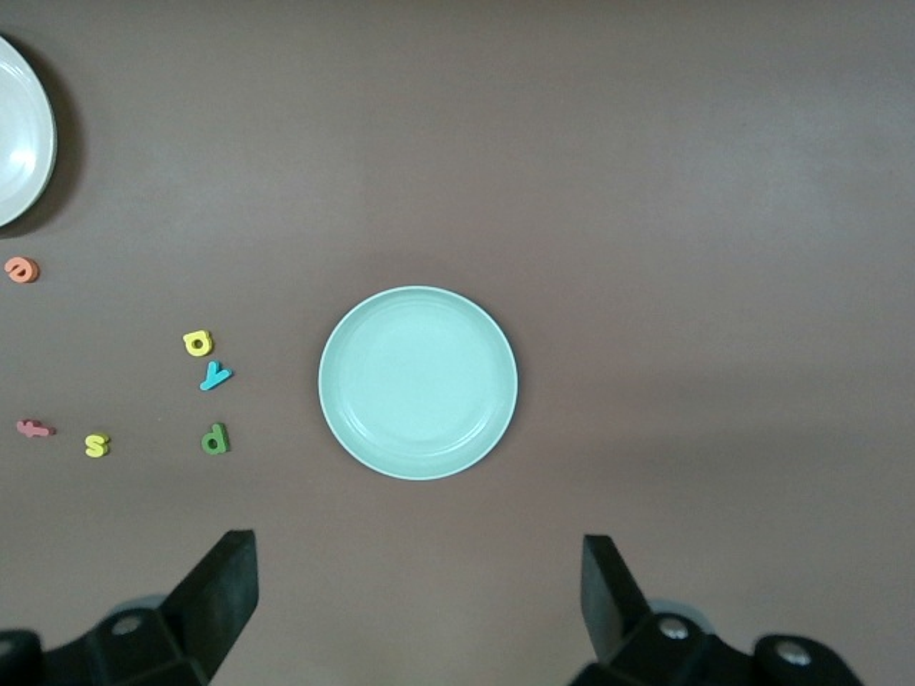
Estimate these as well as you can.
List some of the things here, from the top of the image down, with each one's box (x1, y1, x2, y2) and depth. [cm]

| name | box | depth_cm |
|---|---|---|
| orange letter | [4, 256, 40, 284] | 55.3 |
| turquoise plate | [319, 286, 518, 480] | 57.2 |
| yellow letter | [183, 330, 213, 357] | 57.1 |
| yellow letter | [86, 432, 110, 457] | 57.8 |

